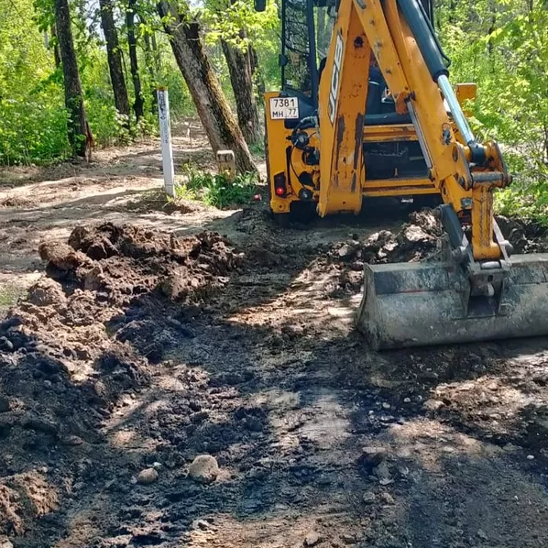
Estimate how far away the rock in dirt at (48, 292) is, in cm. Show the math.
Endpoints: (26, 299), (66, 299)
Physical size ≈ 32.1 cm
Size in the image = 66 - 26 = 40 px
Focal length ≈ 690 px
Depth = focal length × physical size / size in the image = 690 × 32.1 / 40 = 553.7 cm
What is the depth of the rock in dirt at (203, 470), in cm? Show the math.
Endpoints: (187, 470), (219, 470)
Physical size ≈ 16.6 cm
Size in the image = 219 - 187 = 32 px
Depth = focal length × physical size / size in the image = 690 × 16.6 / 32 = 357.9 cm
